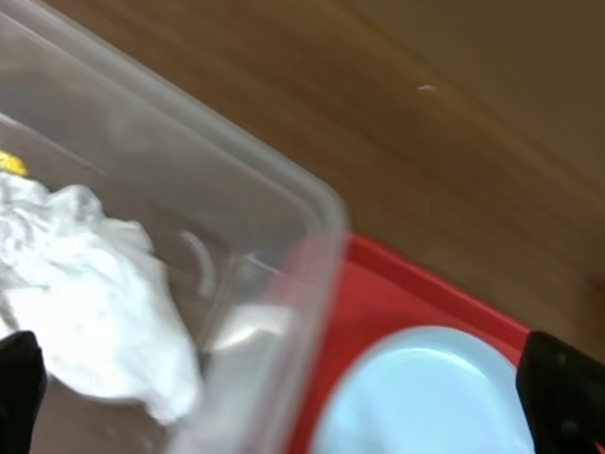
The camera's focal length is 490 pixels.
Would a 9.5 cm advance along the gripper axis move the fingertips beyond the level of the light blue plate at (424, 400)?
no
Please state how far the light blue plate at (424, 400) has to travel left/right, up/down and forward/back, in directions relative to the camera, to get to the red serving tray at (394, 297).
1.5 cm left, 6.0 cm up, 1.7 cm forward
